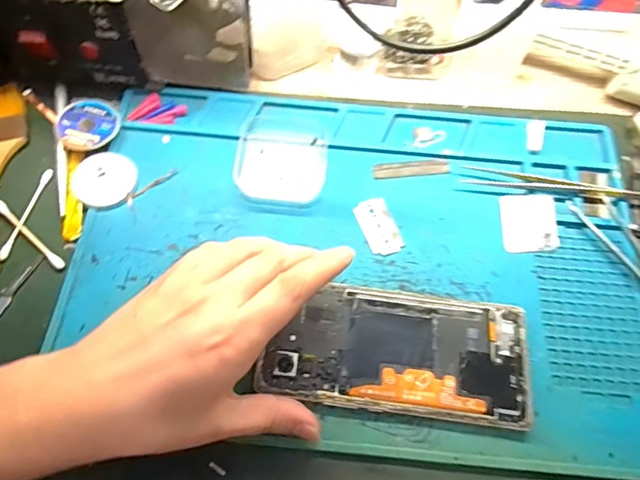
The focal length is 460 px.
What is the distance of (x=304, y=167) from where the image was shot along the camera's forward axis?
333mm

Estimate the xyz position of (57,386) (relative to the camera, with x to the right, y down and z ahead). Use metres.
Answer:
(-0.119, 0.066, 0.201)

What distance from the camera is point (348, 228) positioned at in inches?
12.51

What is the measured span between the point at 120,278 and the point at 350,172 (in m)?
0.174

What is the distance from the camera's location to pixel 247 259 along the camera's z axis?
0.256 metres

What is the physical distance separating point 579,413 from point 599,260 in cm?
10.4

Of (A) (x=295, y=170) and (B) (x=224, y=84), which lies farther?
(B) (x=224, y=84)

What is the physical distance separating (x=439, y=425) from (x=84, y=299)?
0.232 meters

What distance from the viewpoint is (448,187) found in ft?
1.093

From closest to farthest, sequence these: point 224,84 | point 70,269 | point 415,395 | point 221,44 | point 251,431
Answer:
point 251,431
point 415,395
point 70,269
point 221,44
point 224,84

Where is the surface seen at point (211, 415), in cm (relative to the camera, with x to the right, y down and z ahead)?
(-5.5, 8.9, 22.9)

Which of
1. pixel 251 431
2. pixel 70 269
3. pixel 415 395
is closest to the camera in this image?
pixel 251 431

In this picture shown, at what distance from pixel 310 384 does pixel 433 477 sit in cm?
8.5

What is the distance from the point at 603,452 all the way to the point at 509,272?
11.4 centimetres

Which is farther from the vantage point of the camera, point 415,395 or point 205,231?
point 205,231

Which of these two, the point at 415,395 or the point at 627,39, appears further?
the point at 627,39

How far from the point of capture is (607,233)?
32.7 cm

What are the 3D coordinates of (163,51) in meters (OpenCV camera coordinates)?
(-0.114, -0.138, 0.328)

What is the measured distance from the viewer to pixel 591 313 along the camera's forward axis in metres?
0.304

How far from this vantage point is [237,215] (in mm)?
319

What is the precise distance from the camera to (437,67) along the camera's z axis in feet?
1.273

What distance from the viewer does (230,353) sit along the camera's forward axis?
21.8 cm

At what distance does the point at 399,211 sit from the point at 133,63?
0.225 meters
